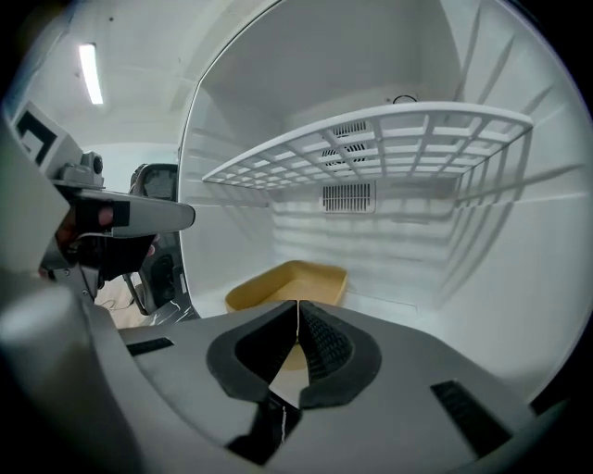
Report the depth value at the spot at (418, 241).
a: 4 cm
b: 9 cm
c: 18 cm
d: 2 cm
c
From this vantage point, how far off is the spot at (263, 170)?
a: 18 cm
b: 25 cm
a
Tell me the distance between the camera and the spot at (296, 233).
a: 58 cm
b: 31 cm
b
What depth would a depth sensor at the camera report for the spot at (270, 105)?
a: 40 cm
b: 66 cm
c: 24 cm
c
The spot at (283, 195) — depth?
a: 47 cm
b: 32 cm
b
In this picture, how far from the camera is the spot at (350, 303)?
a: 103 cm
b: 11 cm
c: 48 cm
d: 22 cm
d
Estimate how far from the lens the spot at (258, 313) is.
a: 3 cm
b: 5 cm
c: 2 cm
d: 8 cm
d
